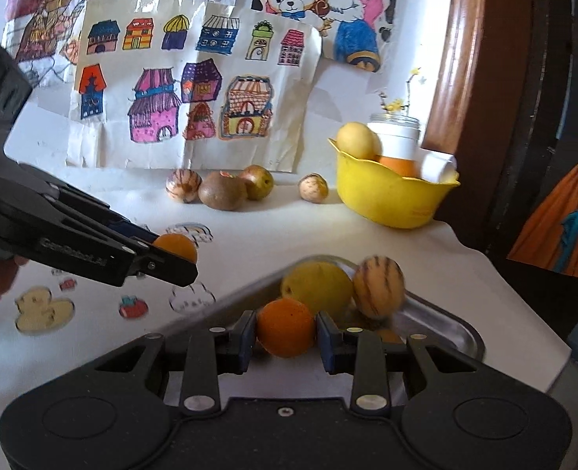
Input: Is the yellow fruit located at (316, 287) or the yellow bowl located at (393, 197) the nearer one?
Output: The closer one is the yellow fruit.
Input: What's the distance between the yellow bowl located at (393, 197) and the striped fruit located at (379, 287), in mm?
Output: Approximately 193 millimetres.
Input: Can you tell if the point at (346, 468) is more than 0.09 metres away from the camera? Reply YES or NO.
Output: NO.
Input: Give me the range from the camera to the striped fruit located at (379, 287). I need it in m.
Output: 0.23 metres, roughly.
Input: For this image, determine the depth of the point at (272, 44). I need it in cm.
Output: That's 38 centimetres.
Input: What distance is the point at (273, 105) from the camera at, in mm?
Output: The depth is 435 millimetres.
